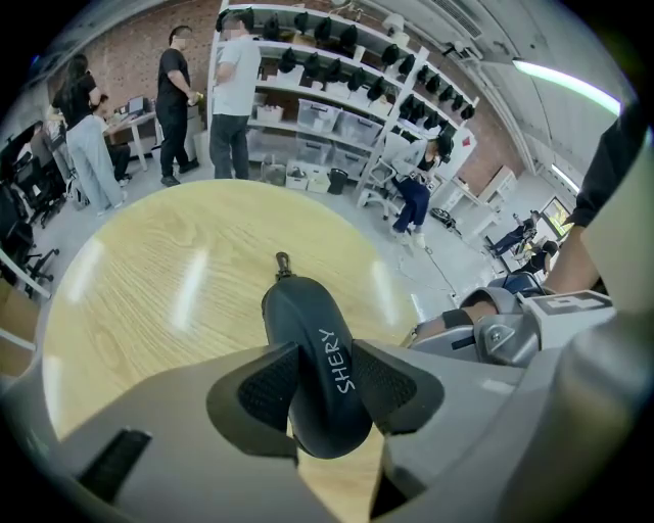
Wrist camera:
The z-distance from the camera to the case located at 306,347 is 10cm.
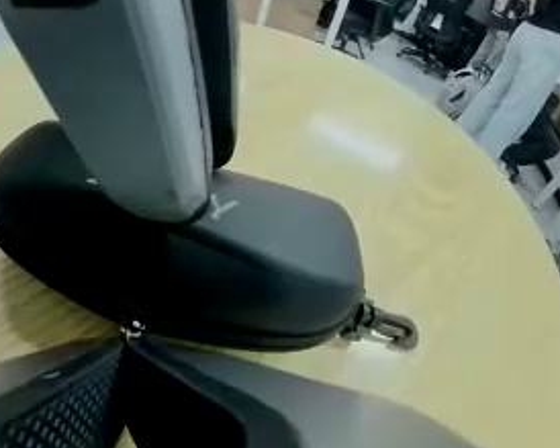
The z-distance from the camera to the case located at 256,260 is 10cm.
